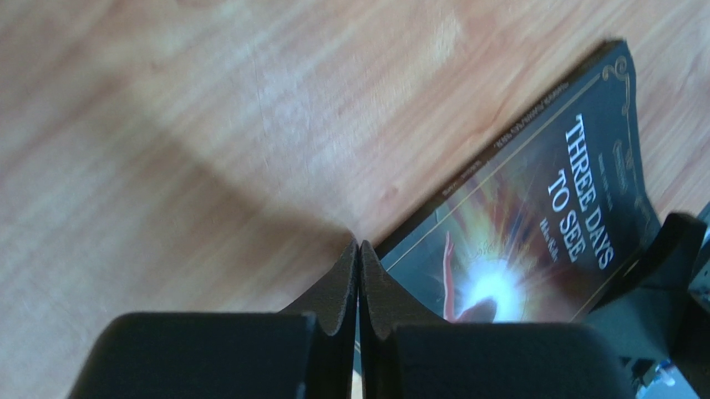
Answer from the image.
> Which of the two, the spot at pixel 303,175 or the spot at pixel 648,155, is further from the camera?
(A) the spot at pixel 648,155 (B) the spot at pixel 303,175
A
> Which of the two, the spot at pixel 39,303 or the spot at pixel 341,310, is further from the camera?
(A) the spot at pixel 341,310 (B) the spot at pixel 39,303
B
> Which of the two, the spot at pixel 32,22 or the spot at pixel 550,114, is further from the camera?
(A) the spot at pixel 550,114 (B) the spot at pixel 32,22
A
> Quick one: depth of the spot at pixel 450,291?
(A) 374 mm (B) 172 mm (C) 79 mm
B
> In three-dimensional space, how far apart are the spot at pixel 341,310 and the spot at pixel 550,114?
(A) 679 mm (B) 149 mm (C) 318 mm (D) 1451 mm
B
